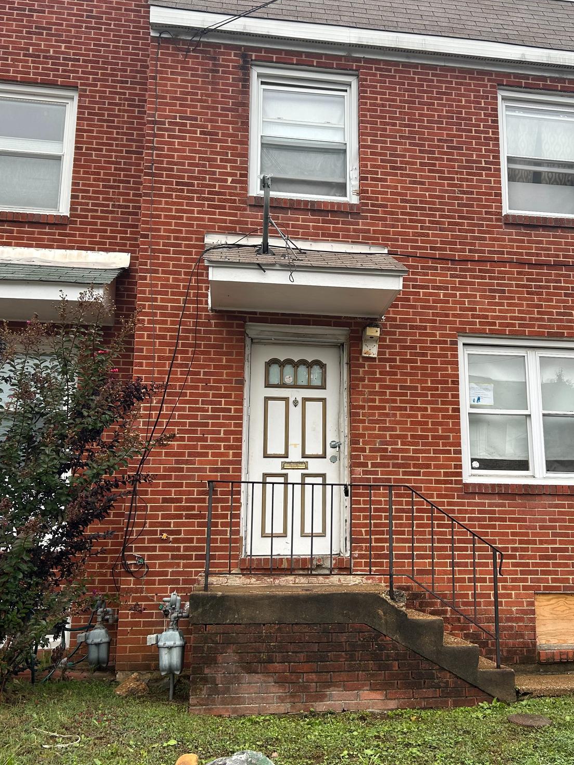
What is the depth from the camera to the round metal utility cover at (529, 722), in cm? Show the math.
Edges: (507, 718), (552, 723)
Real span across the line of sight: about 32.2 cm
Span in the image = sqrt((552 - 507)^2 + (723 - 718)^2) = 45 px
Focal length: about 780 px
Distance = focal length * real span / span in the image = 780 * 32.2 / 45 = 558.1 cm
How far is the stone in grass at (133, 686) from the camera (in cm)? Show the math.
Edges: (114, 688), (148, 688)
Real span across the line of sight: about 26.9 cm
Span in the image = 148 - 114 = 34 px
Distance = focal length * real span / span in the image = 780 * 26.9 / 34 = 617.1 cm
